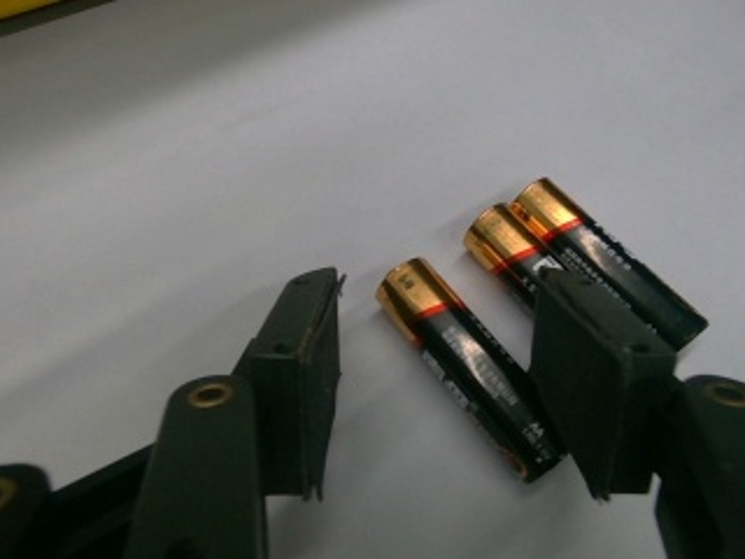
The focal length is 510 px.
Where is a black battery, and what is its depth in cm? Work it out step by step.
Location: (504, 245)
Endpoints: (496, 273), (534, 235)
Apparent span = sqrt((534 - 496)^2 + (273 - 235)^2) = 54 px
Physical span ≈ 1.2 cm
Distance from the camera = focal length * physical span / apparent span = 510 * 1.2 / 54 = 11.3 cm
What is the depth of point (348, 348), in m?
0.11
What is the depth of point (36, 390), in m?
0.10
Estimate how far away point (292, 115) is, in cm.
14.4
